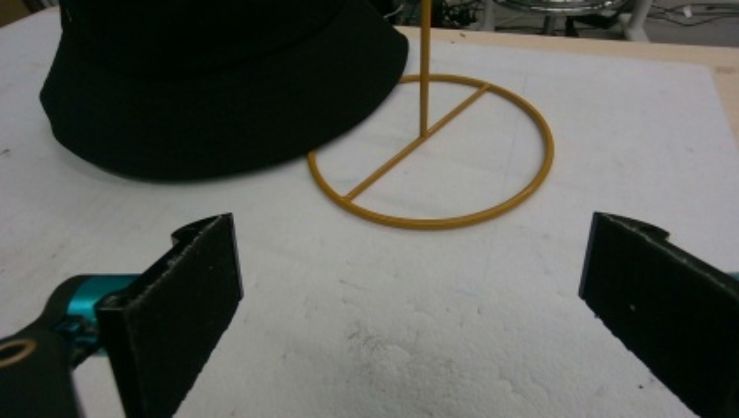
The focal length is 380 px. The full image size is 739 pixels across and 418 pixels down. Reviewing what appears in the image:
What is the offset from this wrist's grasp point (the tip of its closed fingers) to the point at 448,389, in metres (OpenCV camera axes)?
(0.023, 0.066, 0.039)

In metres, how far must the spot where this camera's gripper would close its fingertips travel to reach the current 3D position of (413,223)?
0.095

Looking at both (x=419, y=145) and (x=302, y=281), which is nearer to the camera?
(x=302, y=281)

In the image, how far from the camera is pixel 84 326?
6.1 centimetres

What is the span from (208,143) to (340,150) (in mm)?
87

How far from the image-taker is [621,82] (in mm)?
288

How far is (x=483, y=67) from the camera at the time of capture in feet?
1.060

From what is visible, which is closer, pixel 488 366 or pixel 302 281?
pixel 488 366

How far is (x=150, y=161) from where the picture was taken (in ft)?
0.813

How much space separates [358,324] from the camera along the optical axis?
174 millimetres

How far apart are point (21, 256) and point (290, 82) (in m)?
0.192

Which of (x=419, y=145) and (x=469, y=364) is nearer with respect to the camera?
(x=469, y=364)

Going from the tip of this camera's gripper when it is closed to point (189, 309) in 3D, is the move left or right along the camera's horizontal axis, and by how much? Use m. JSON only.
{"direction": "left", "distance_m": 0.042}

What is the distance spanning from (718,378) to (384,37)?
12.00 inches

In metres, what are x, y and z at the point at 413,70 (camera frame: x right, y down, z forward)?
(0.039, -0.119, 0.325)

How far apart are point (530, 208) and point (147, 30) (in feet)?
0.827

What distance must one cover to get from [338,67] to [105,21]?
0.488ft

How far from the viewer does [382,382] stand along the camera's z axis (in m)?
0.156

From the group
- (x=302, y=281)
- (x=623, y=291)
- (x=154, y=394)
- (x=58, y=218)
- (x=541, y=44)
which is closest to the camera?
(x=154, y=394)

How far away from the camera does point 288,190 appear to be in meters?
0.237

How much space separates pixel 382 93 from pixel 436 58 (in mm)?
84

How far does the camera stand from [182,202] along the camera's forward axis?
23.8 cm

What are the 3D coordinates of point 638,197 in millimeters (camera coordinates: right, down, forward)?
(151, -6, 210)

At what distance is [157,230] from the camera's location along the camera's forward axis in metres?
0.224

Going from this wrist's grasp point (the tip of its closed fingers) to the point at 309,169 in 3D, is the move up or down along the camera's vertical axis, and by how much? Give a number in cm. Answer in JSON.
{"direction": "up", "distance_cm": 3.2}

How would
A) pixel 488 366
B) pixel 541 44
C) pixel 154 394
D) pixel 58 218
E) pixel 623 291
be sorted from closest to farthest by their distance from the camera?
pixel 154 394
pixel 623 291
pixel 488 366
pixel 58 218
pixel 541 44

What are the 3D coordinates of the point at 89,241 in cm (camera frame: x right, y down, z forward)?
(-16.6, 1.9, 22.3)
